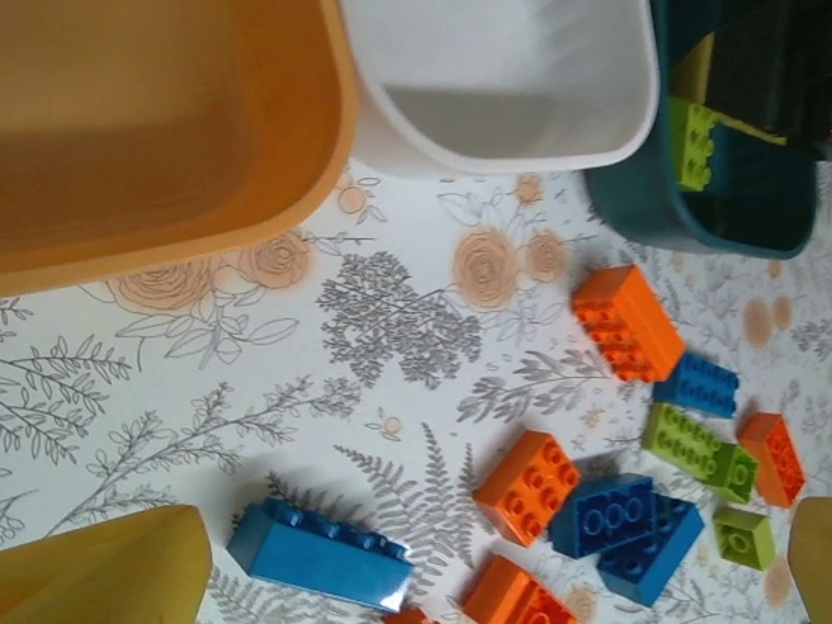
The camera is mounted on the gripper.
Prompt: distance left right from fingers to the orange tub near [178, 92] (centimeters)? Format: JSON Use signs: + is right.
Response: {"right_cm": -11.7}

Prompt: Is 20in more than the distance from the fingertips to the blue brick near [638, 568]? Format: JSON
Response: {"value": true}

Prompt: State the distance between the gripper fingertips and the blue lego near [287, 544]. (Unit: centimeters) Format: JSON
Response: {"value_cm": 14.1}

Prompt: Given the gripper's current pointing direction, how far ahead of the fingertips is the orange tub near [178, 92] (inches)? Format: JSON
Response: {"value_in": 6.3}

